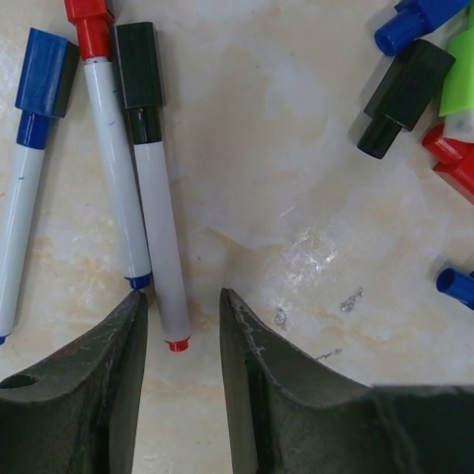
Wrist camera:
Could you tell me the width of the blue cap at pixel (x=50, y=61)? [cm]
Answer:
1.4 cm
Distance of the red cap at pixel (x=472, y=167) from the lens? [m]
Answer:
0.127 m
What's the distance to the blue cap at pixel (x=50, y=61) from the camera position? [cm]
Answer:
12.0 cm
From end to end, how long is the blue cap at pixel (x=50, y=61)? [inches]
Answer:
1.3 in
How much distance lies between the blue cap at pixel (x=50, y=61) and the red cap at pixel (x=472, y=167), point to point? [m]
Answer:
0.128 m
